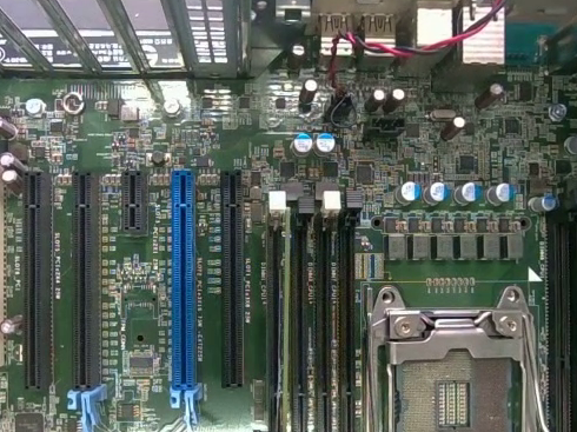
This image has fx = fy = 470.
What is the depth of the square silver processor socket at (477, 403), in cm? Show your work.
Real size ≈ 7.8 cm
Edge pixels: (364, 402), (542, 404)
Size in pixels = √((542 − 364)² + (404 − 402)²) = 178 px
Distance = focal length × real size / size in pixels = 470 × 7.8 / 178 = 20.6 cm
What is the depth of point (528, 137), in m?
0.207
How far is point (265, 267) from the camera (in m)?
0.202
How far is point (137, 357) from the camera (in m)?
0.199
